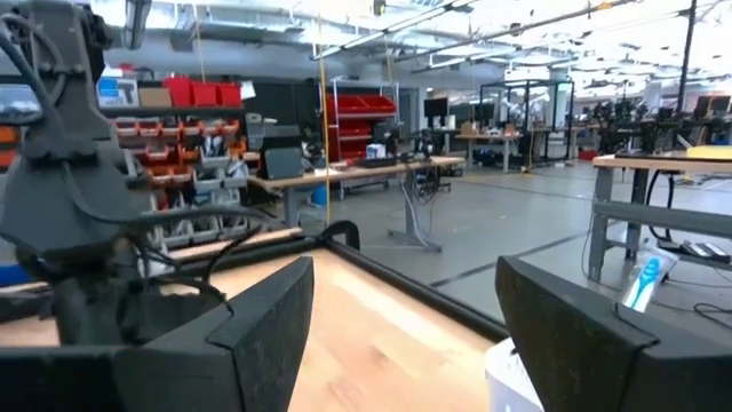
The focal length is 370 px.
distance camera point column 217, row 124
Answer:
7.0 feet
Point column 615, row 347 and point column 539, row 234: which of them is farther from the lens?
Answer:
Point column 539, row 234
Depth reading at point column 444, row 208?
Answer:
14.9 feet
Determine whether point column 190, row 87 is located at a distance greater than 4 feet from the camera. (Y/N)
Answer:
Y
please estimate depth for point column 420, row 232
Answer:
10.8 feet
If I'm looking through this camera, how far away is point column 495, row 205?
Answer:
14.9 feet
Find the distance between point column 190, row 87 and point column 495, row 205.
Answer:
11.9 feet
